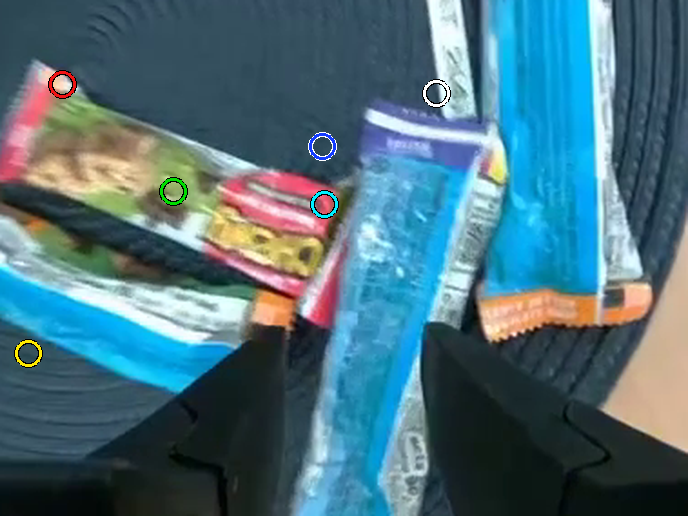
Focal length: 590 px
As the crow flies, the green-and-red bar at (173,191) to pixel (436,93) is 3 inches.
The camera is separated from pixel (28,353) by 7 inches.
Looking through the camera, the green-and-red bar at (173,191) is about 7 inches away.
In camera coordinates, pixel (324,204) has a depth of 6 inches.
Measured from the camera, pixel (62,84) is 7 inches away.
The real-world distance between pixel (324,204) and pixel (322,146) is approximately 1 inch.
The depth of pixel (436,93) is 7 inches.
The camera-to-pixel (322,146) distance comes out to 7 inches.
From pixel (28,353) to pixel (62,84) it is 4 inches.
